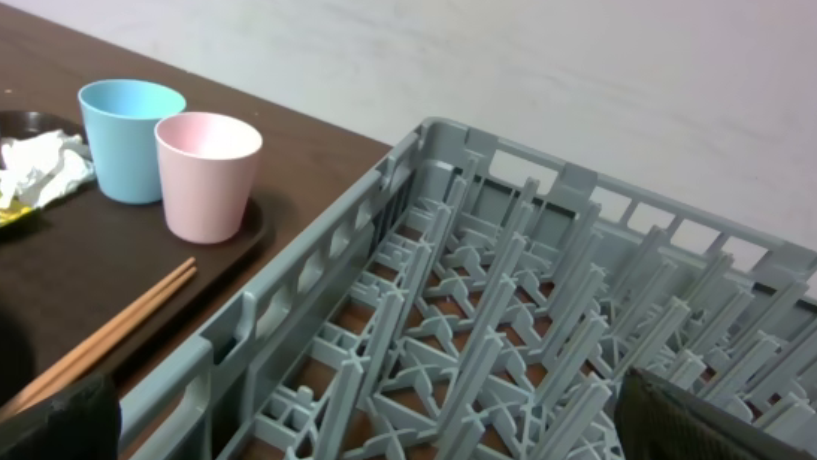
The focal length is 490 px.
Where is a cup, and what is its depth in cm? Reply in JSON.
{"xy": [114, 127], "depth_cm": 34.2}
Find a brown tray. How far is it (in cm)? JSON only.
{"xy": [44, 280], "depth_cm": 31.5}
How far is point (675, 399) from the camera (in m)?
0.08
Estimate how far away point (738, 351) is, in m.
0.39
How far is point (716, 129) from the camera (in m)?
0.50
